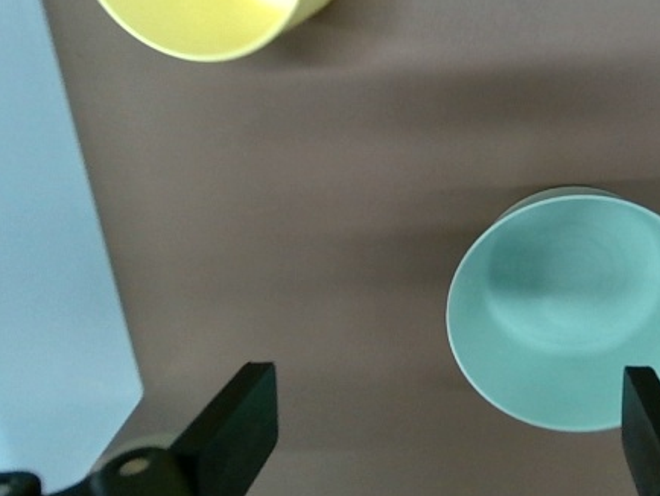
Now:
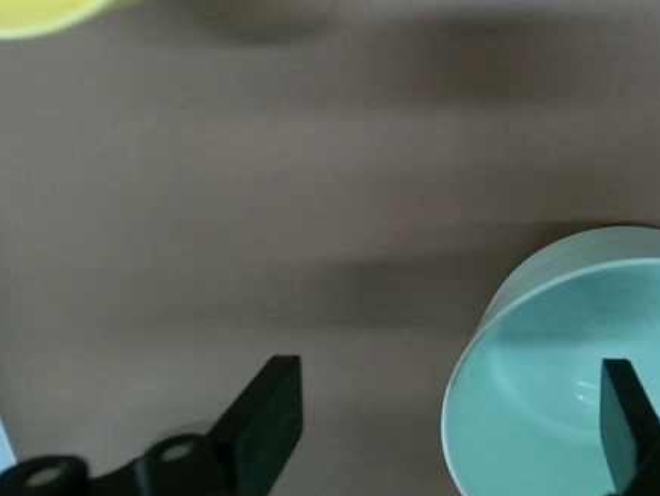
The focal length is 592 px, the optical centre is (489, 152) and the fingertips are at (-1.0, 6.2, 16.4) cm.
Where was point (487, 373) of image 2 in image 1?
[478, 295]
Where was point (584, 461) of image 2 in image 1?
[553, 365]
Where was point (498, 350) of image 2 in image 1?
[486, 279]
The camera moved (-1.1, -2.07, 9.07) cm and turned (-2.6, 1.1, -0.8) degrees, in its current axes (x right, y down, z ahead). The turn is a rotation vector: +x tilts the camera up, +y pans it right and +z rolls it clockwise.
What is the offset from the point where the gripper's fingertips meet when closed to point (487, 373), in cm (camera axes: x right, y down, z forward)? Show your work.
Match in image 1: (478, 295)
Lens distortion: small
Without the rotation = (478, 295) rotated by (2.6, -1.1, 0.8) degrees = (465, 267)
Disparity in y = 267 − 373 = -106 px
Pixels from centre = 267 − 152 = 115 px
Depth = (focal length × move down − pixels from centre × move ahead) ÷ disparity = (592 × (-2.07) − 115 × 9.07) ÷ (-106) = (-1225.44 − 1043.05) ÷ (-106) = -2268.49 ÷ (-106) = 21.4 cm
Right of the camera = (x − centre x) × depth ÷ focal length = (487 − 489) × 21.4 ÷ 592 = -0.1 cm
Down from the camera = (y − centre y) × depth ÷ focal length = (373 − 152) × 21.4 ÷ 592 = 8.0 cm
From the fingertips = (right, down, depth) − fingertips = (-0.1, 8.0, 21.4) − (-1.0, 6.2, 16.4) = (0.9, 1.8, 5.0) cm
Between the fingers? no
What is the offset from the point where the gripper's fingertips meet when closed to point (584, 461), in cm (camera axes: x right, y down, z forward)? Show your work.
Match in image 1: (553, 365)
Lens distortion: small
Without the rotation = (553, 365) rotated by (2.6, -1.1, 0.8) degrees = (538, 336)
Disparity in y = 336 − 461 = -125 px
Pixels from centre = 336 − 152 = 184 px
Depth = (focal length × move down − pixels from centre × move ahead) ÷ disparity = (592 × (-2.07) − 184 × 9.07) ÷ (-125) = (-1225.44 − 1668.88) ÷ (-125) = -2894.32 ÷ (-125) = 23.2 cm
Right of the camera = (x − centre x) × depth ÷ focal length = (584 − 489) × 23.2 ÷ 592 = 3.7 cm
Down from the camera = (y − centre y) × depth ÷ focal length = (461 − 152) × 23.2 ÷ 592 = 12.1 cm
From the fingertips = (right, down, depth) − fingertips = (3.7, 12.1, 23.2) − (-1.0, 6.2, 16.4) = (4.7, 5.9, 6.8) cm
Between the fingers? no
